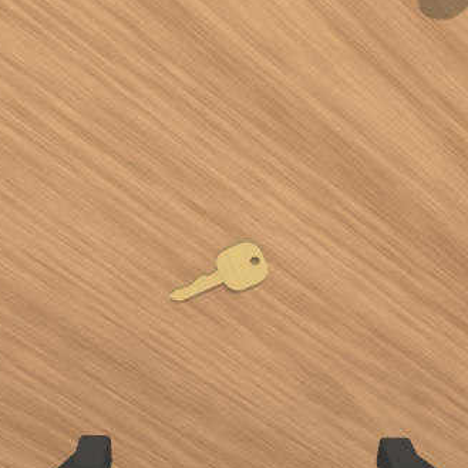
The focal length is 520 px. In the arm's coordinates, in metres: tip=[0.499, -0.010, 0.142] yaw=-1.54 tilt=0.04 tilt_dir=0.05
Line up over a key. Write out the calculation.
Key: at (229, 270)
Where the gripper would land: (229, 281)
Offset right in the image ~ 0.000 m
Offset up in the image ~ 0.005 m
Image right, in the arm's axes = (cos(yaw), sin(yaw)) = (cos(-1.54), sin(-1.54)) = (0.031, -1.000)
Image up, in the arm's axes = (-sin(yaw), cos(yaw)) = (1.000, 0.031)
Move = offset right * image right + offset up * image up = 0.000 * (0.031, -1.000) + 0.005 * (1.000, 0.031) = (0.005, 0.000) m
Target = tip + move = (0.499, -0.010) + (0.005, 0.000) = (0.504, -0.010) m
Distance to move = sqrt(0.005**2 + 0.000**2) = 0.005 m
Lined up already (within 0.02 m)? 0.005 < 0.02, so yes
